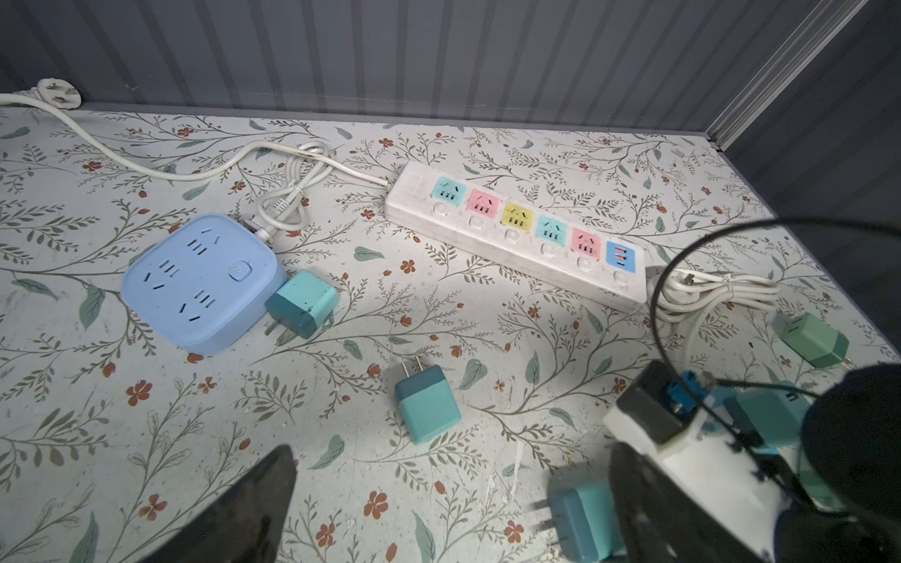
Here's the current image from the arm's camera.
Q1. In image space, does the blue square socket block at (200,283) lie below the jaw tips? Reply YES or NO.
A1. NO

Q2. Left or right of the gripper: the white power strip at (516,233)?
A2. right

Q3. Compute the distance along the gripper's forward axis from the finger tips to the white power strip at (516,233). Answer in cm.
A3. 27.2

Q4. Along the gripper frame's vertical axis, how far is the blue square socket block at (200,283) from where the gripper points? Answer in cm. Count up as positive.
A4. -3.0

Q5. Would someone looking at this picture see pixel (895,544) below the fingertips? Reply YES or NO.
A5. YES

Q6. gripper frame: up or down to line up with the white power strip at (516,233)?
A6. down

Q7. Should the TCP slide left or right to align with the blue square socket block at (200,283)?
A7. left

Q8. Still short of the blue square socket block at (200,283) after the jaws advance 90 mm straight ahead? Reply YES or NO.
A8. YES

